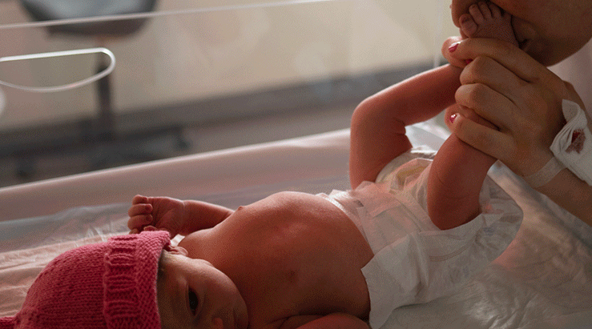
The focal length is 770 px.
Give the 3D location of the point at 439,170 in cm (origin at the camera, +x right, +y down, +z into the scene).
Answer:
(17, 1, 90)

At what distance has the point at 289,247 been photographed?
3.09ft

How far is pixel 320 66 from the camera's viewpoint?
5.10 ft

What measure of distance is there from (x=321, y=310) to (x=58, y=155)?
0.87 m

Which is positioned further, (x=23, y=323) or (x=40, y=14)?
(x=40, y=14)

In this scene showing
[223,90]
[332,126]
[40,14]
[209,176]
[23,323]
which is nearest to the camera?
[23,323]

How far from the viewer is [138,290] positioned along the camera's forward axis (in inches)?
32.4

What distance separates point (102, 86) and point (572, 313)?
96 cm

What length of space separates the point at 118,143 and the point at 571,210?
3.26 feet

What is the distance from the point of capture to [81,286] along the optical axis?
85 centimetres

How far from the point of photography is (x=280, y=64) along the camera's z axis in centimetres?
167

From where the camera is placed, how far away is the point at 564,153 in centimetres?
80

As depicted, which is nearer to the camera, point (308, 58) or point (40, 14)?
point (308, 58)

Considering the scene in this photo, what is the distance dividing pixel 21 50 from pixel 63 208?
292mm

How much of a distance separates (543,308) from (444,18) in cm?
67

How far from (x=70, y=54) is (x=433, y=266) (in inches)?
29.2

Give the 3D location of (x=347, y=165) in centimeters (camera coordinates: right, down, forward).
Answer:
(9, 0, 129)

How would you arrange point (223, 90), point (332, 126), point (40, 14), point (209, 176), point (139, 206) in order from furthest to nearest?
point (40, 14) → point (223, 90) → point (332, 126) → point (209, 176) → point (139, 206)

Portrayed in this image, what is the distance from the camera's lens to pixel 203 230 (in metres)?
1.03

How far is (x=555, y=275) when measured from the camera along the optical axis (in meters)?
0.96

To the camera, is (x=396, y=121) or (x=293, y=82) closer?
(x=396, y=121)

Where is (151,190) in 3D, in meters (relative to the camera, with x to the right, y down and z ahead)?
(-0.22, 0.04, 1.21)

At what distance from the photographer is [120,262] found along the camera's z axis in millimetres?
852
